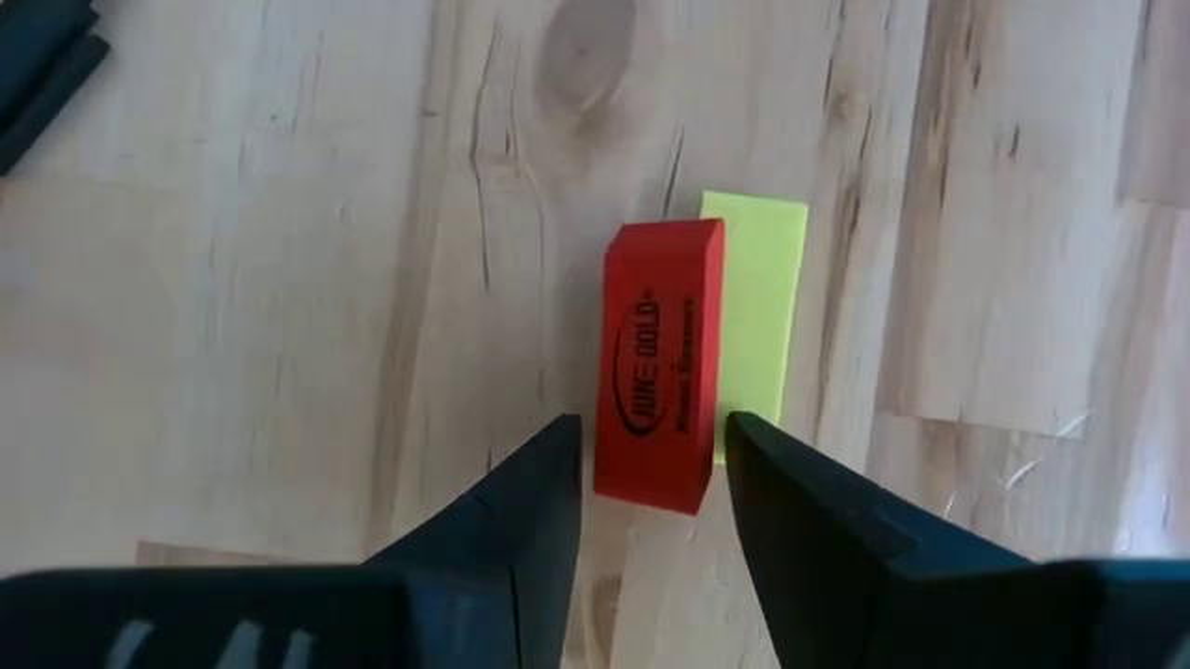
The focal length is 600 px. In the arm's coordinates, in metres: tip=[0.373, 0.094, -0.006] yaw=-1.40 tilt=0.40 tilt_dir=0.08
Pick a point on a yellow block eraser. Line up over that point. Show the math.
Yellow block eraser: at (761, 318)
Going straight down, the gripper lands at: (664, 439)
Offset right in the picture ≈ 0.017 m
Offset up in the picture ≈ 0.021 m
Picture right, in the arm's axes = (cos(yaw), sin(yaw)) = (cos(-1.40), sin(-1.40)) = (0.170, -0.985)
Picture up, in the arm's axes = (-sin(yaw), cos(yaw)) = (0.985, 0.170)
Move = offset right · picture right + offset up · picture up = 0.017 · (0.170, -0.985) + 0.021 · (0.985, 0.170) = (0.024, -0.013) m
New position = tip + move = (0.373, 0.094) + (0.024, -0.013) = (0.397, 0.081) m
Length of the move = √(0.024² + (-0.013)²) = 0.027 m
Lined up already (within 0.02 m)? 0.027 ≥ 0.02, so no
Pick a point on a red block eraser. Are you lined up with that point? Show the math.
Red block eraser: at (662, 389)
Going straight down, the gripper lands at: (664, 439)
Offset right in the picture ≈ -0.001 m
Offset up in the picture ≈ 0.009 m
Picture right, in the arm's axes = (cos(yaw), sin(yaw)) = (cos(-1.40), sin(-1.40)) = (0.170, -0.985)
Picture up, in the arm's axes = (-sin(yaw), cos(yaw)) = (0.985, 0.170)
Move = offset right · picture right + offset up · picture up = -0.001 · (0.170, -0.985) + 0.009 · (0.985, 0.170) = (0.009, 0.003) m
New position = tip + move = (0.373, 0.094) + (0.009, 0.003) = (0.382, 0.097) m
Length of the move = √(0.009² + 0.003²) = 0.009 m
Lined up (within 0.02 m)? 0.009 < 0.02, so yes
